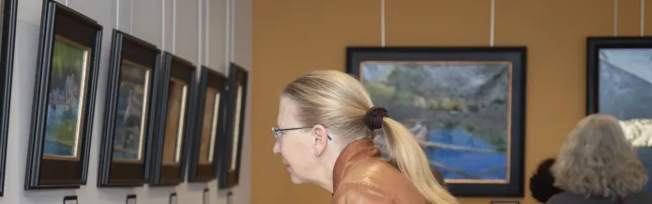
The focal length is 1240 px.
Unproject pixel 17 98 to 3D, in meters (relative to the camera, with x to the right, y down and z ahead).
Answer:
(-1.10, -0.01, 4.37)

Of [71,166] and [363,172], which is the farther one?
[71,166]

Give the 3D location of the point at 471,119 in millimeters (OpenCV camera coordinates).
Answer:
(1104, 135, 9401)

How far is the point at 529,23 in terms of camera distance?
949cm

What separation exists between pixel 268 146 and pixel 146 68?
361 cm

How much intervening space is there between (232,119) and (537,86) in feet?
8.19

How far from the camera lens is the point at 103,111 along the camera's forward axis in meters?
5.59

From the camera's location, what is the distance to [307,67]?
9.54m

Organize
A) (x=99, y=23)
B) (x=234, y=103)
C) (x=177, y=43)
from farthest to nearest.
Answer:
(x=234, y=103)
(x=177, y=43)
(x=99, y=23)

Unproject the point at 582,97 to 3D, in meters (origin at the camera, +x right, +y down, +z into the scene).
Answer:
(1.96, -0.04, 9.52)

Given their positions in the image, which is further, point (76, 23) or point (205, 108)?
point (205, 108)

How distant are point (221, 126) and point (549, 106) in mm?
2738

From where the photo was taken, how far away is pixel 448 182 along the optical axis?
9443 mm

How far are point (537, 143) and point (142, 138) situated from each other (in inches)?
166

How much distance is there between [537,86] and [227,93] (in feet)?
8.45

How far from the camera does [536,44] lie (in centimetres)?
949

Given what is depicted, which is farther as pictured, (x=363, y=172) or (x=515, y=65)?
(x=515, y=65)

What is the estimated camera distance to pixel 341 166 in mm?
3332

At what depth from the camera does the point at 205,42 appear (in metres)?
7.80

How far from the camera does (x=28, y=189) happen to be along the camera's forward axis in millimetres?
4490

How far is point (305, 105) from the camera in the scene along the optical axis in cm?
339

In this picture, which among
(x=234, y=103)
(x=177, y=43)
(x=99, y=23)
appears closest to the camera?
(x=99, y=23)

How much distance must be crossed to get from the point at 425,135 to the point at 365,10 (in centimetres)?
107
